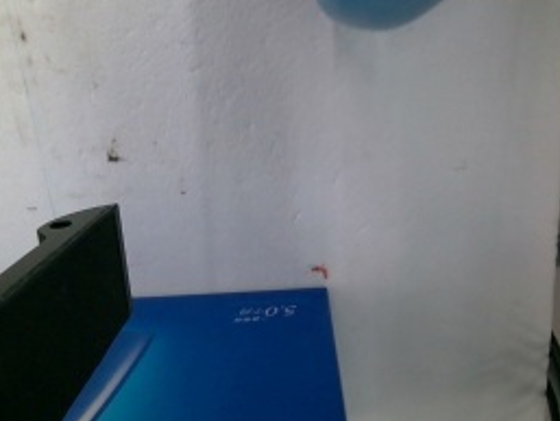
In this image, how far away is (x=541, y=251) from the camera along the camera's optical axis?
273 mm

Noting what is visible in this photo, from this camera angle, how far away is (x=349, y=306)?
0.284 metres

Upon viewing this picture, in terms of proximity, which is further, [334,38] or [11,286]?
[334,38]

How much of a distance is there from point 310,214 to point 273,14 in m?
0.110

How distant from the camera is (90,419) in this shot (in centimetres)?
18.7

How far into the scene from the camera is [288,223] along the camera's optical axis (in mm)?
273

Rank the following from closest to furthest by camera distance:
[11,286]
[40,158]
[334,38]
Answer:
[11,286]
[334,38]
[40,158]

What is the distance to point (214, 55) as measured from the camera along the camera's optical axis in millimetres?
253

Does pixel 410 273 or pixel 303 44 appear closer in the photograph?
pixel 303 44

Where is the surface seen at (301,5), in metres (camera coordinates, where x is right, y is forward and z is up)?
(0.012, 0.246, 0.107)

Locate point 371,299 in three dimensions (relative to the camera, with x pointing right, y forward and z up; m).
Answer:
(0.055, 0.282, -0.054)

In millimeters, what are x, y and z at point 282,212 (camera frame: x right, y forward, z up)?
(2, 272, -1)

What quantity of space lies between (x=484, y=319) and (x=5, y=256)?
28.9cm

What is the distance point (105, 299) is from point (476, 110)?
0.229 meters

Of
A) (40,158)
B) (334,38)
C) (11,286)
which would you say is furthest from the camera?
(40,158)

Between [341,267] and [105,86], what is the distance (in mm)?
165

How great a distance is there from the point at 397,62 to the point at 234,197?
11.7 cm

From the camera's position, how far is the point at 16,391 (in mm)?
66

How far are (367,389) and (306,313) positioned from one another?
0.081 meters

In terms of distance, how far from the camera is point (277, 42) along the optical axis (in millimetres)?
251

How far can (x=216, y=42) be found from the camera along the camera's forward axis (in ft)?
0.826

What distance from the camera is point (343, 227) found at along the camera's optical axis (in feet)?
0.896
